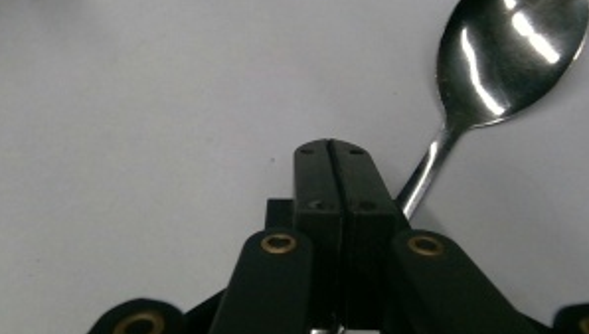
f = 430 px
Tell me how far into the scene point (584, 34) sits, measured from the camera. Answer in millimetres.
116mm from the camera.

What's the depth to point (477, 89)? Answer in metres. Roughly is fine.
Estimated at 0.12m.

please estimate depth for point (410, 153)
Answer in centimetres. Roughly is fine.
Point (410, 153) sits about 13cm away.

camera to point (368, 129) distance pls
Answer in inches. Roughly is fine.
That's 5in.

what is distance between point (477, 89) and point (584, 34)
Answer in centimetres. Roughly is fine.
I get 3cm.

